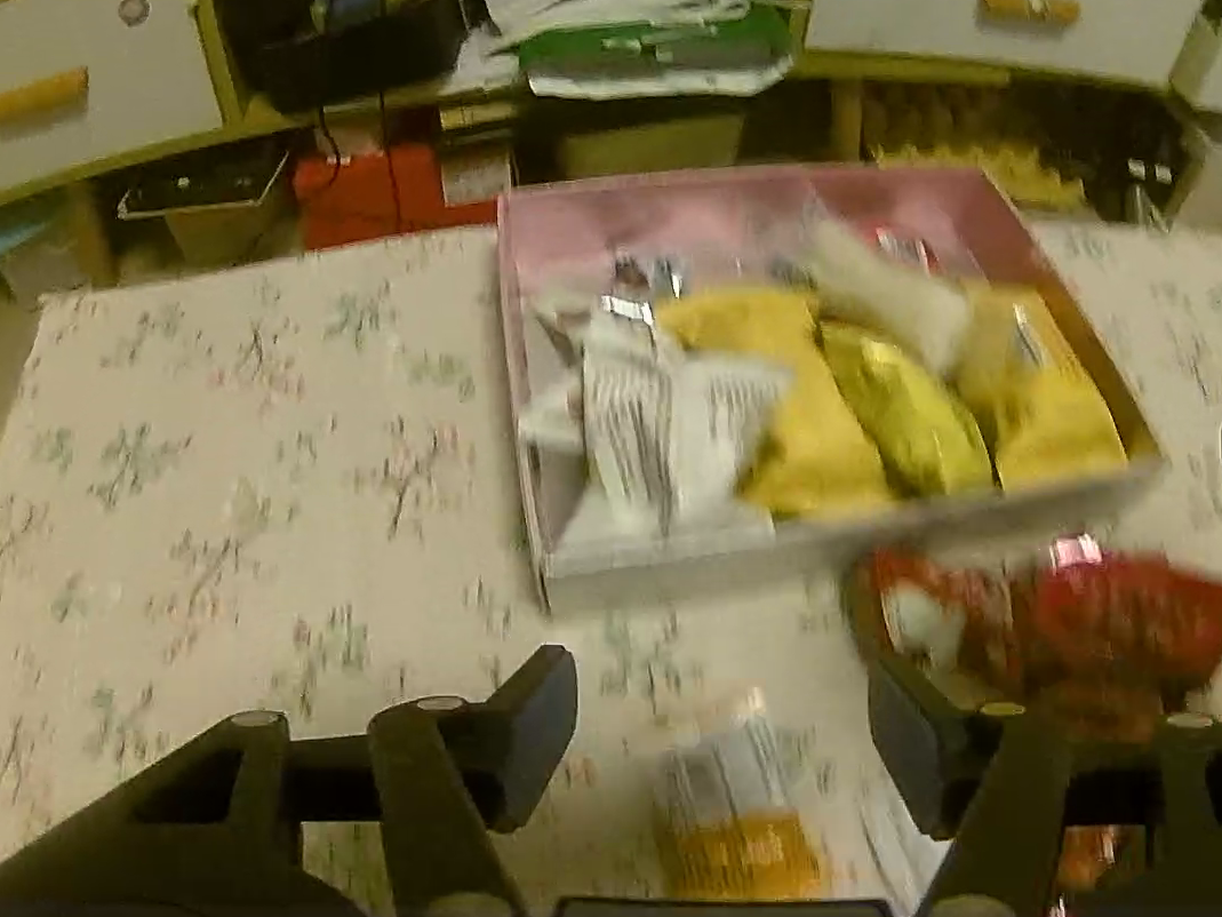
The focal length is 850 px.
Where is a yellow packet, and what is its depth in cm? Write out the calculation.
Location: (921, 430)
Edge pixels: (858, 329), (962, 491)
Size in pixels = √((962 - 858)² + (491 - 329)²) = 193 px
True size ≈ 7.0 cm
Depth = focal length · true size / size in pixels = 850 · 7.0 / 193 = 30.8 cm
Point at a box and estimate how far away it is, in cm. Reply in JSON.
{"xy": [687, 214], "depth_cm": 40.1}
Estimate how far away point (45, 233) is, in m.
0.678
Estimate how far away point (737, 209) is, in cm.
40.6
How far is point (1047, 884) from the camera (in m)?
0.063
